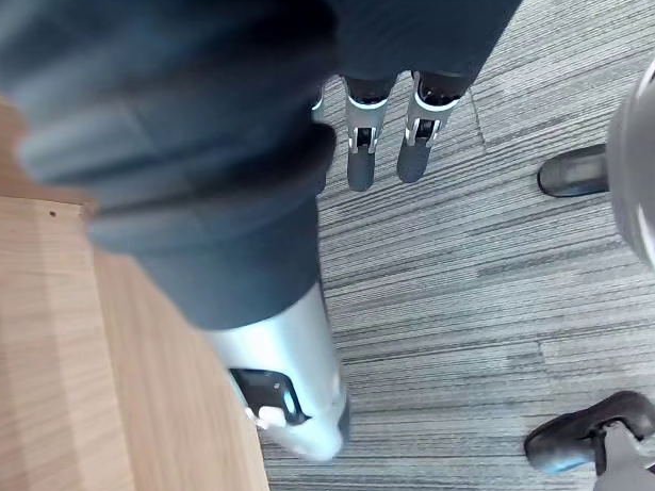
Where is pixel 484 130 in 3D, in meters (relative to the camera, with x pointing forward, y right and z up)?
(0.558, 0.263, 0.193)

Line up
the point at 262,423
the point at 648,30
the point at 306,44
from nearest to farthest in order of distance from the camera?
1. the point at 306,44
2. the point at 262,423
3. the point at 648,30

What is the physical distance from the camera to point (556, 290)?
50.9 centimetres

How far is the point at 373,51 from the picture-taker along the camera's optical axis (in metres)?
0.064

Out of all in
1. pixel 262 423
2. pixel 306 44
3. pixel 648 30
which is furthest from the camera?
pixel 648 30

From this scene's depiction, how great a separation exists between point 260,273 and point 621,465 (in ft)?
1.704

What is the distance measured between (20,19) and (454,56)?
0.247ft

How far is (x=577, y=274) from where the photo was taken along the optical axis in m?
0.499

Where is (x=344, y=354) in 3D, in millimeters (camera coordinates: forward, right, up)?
(640, 34, -220)

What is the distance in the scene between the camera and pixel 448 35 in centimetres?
6.5

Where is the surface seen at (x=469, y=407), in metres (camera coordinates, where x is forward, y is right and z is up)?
(0.549, 0.245, -0.281)

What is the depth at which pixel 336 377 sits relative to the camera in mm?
81

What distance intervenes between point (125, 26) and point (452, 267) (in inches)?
23.15

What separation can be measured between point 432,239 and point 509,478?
1.380 ft

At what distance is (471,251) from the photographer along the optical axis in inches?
21.97

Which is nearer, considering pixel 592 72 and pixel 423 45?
pixel 423 45

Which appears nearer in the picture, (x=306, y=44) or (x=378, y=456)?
(x=306, y=44)

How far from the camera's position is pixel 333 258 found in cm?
65.6

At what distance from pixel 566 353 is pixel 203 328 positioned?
1.990ft

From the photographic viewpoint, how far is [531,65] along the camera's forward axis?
53.4 centimetres

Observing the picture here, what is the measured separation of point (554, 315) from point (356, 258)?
0.339 metres

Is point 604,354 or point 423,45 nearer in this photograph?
point 423,45

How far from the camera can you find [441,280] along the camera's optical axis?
574 mm
